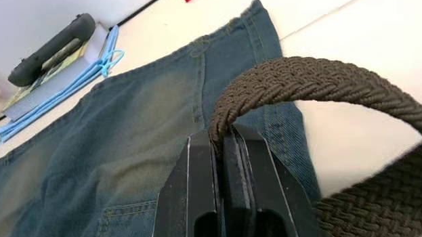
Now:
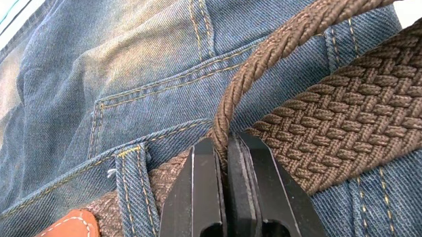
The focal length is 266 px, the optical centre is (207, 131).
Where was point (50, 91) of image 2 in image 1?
[68, 195]
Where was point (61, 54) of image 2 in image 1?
[82, 163]
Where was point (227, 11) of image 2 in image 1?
hidden
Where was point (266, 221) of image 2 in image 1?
on the gripper
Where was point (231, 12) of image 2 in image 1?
hidden
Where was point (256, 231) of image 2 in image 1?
on the gripper
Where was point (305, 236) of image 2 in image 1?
on the gripper
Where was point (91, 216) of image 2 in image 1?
out of view
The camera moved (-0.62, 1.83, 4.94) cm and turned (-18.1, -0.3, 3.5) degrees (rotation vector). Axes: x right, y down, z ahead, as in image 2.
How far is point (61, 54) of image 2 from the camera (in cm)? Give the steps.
Same point in image 1: (82, 163)
Lens distortion: small
Corrected for the turn = (82, 163) rotated by (18.1, 0.3, -3.5) degrees = (82, 86)
Parallax in y = 86 − 54 = 32 px
Pixels from centre = 86 − 131 = -45 px
Depth = (focal length × move down − pixels from centre × move ahead) ÷ parallax = (266 × 1.83 − (-45) × 4.94) ÷ 32 = (486.78 − (-222.3)) ÷ 32 = 709.08 ÷ 32 = 22.2 cm
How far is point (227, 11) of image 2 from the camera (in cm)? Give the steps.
Same point in image 1: hidden, so can't triangulate
Estimated depth ≈ 13.7 cm
